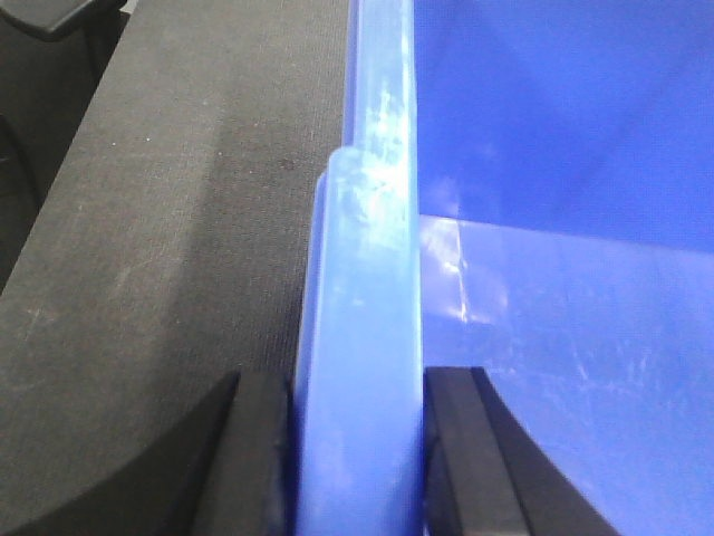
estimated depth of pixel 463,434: 8.5 centimeters
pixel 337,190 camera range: 11.6 centimeters
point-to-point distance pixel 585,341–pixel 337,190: 24.6 centimeters
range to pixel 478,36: 23.3 centimeters
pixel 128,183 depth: 37.8 centimeters
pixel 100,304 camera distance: 32.7 centimeters
